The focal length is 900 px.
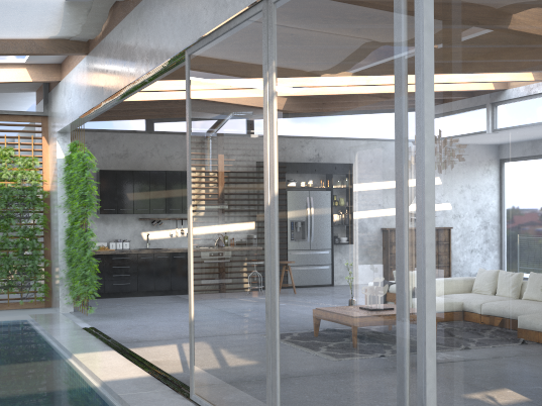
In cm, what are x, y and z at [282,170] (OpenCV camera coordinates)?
(7, -19, 520)

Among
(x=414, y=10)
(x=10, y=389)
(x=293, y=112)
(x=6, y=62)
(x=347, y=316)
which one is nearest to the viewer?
(x=414, y=10)

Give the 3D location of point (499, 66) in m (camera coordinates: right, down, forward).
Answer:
(0.86, -0.51, 3.32)

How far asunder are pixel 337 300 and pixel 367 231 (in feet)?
1.62

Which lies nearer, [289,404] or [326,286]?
[326,286]

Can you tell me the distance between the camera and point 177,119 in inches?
683

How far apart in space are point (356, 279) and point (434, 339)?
70 cm

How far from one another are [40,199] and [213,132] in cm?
883

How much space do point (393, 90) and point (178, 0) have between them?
12.2 ft

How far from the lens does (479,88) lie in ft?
11.3

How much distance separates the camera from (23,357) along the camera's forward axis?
391 inches

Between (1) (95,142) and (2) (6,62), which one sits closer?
(2) (6,62)

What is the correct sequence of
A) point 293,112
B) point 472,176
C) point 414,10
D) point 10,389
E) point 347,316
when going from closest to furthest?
point 472,176 → point 414,10 → point 347,316 → point 293,112 → point 10,389

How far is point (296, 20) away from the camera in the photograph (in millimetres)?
4984

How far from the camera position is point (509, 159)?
3.26 metres

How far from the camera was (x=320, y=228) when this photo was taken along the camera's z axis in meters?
4.68

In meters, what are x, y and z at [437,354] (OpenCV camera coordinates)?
(0.71, 0.64, 3.73)

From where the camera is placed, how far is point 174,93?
14.1m

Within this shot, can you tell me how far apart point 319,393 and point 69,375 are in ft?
15.1

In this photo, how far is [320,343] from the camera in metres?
4.69

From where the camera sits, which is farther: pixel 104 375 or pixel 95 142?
pixel 95 142

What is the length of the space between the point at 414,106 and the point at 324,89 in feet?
3.12

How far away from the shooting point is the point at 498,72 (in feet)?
10.9
